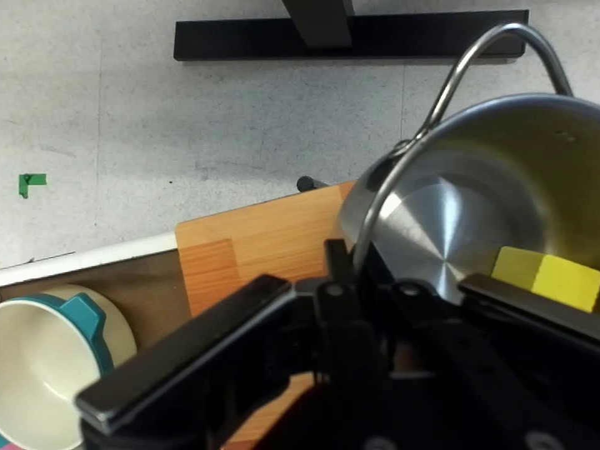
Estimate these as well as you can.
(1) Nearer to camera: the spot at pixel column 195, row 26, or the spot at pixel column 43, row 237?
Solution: the spot at pixel column 195, row 26
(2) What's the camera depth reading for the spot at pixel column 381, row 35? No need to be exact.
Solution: about 81 cm
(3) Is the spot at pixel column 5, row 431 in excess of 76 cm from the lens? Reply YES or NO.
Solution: NO
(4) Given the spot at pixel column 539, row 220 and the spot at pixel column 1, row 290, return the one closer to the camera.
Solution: the spot at pixel column 539, row 220
